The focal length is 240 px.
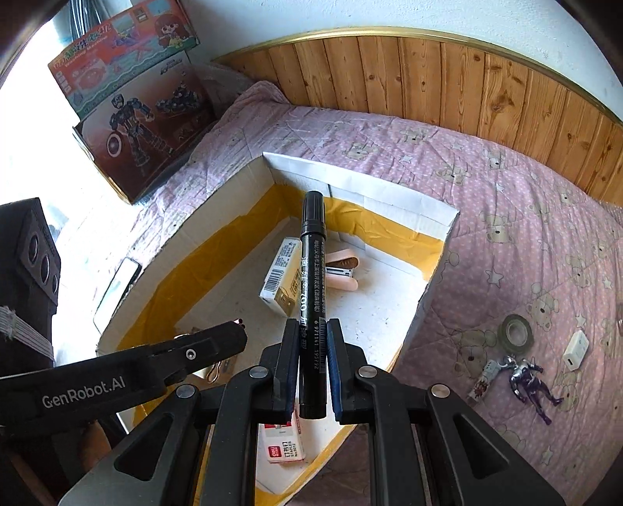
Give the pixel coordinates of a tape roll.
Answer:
[516,332]

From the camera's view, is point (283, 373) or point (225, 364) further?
point (225, 364)

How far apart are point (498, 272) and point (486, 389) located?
5.70 inches

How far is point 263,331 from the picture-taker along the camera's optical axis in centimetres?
26.8

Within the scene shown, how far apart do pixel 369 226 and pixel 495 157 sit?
0.351 meters

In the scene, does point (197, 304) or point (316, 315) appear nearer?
point (316, 315)

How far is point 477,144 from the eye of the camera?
35.0 cm

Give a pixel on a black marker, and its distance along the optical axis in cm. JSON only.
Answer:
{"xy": [311, 280], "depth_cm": 12.6}

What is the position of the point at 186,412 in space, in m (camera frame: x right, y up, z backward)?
(-0.037, -0.044, -0.054)

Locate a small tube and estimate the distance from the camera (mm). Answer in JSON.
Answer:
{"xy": [484, 379], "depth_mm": 177}

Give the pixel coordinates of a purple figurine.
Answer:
[531, 383]

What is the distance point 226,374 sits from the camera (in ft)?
0.771

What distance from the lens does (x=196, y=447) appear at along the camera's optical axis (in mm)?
50

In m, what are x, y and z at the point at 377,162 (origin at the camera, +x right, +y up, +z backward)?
(0.116, 0.177, -0.383)

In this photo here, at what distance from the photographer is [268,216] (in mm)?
311

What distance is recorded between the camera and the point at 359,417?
2.57 inches

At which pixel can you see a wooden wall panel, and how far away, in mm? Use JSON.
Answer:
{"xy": [447, 81], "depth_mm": 318}

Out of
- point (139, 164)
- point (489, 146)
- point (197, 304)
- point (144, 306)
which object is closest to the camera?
point (144, 306)

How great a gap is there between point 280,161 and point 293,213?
9.4cm

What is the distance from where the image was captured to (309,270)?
5.07 inches

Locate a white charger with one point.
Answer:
(574, 349)

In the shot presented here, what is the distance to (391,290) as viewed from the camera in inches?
10.11

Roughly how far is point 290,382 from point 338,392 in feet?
0.055
